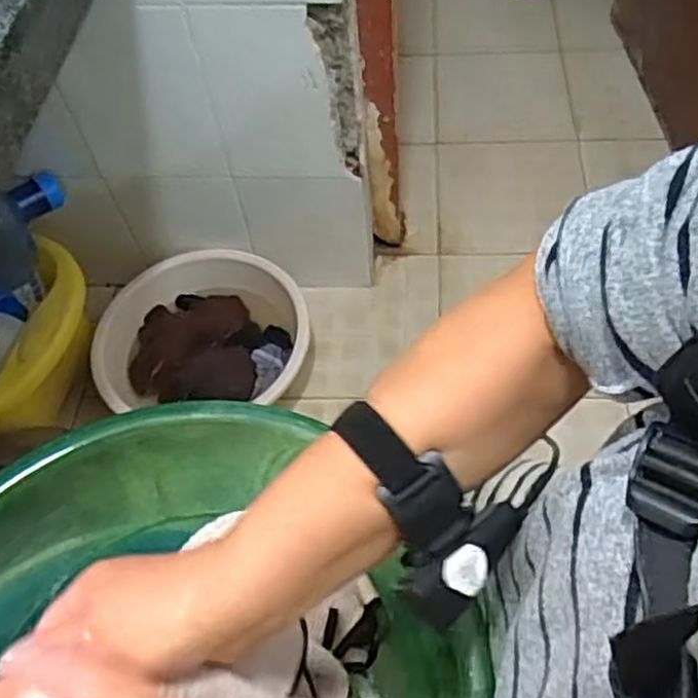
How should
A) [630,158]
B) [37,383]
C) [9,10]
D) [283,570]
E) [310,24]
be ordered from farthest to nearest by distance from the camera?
[630,158]
[37,383]
[310,24]
[9,10]
[283,570]

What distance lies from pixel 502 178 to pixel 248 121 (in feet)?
2.17

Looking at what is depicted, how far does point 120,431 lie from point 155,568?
196mm

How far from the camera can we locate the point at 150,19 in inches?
34.52

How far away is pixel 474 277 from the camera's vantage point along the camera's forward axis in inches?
51.73

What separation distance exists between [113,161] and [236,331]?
0.34m

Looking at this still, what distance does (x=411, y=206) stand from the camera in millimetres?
1470

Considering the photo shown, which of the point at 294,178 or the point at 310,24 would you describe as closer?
the point at 310,24

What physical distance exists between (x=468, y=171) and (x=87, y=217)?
29.34 inches

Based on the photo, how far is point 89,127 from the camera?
1.06 m

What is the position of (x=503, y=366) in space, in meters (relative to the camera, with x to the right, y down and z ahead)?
(0.074, 0.006, 0.343)

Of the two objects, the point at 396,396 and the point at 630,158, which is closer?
the point at 396,396

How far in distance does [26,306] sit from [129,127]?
325 millimetres

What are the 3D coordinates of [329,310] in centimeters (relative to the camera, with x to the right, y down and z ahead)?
(-3.1, -7.6, 131.8)

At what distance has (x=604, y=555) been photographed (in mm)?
277

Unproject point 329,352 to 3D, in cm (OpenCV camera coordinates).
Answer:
(-3.0, -0.3, 128.0)

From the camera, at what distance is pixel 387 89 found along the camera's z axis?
1070 millimetres

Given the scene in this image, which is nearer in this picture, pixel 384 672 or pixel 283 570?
pixel 283 570

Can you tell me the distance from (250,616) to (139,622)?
0.05m

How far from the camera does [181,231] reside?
4.027 ft

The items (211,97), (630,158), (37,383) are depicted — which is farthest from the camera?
(630,158)

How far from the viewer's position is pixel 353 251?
1.26 m

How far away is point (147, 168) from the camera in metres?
1.12
